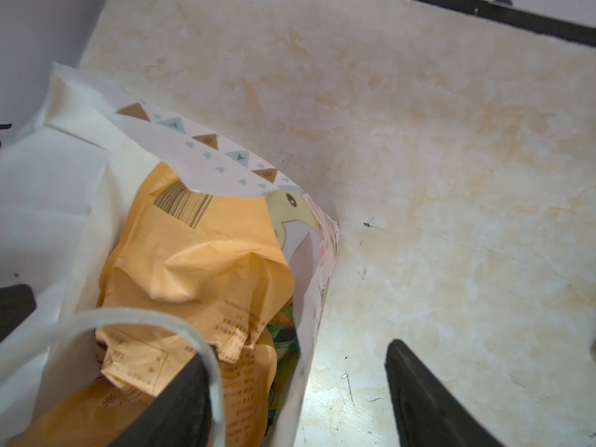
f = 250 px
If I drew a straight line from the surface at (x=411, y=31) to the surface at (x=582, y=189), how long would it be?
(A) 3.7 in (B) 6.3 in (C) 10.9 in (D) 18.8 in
C
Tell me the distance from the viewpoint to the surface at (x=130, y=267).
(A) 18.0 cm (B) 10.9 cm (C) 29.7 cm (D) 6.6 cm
A
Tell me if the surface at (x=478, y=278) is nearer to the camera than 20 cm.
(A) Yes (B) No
B
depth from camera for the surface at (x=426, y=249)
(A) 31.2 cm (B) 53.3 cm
A
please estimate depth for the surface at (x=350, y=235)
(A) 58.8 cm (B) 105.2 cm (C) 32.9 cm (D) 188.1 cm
C
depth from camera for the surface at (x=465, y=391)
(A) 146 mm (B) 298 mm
B
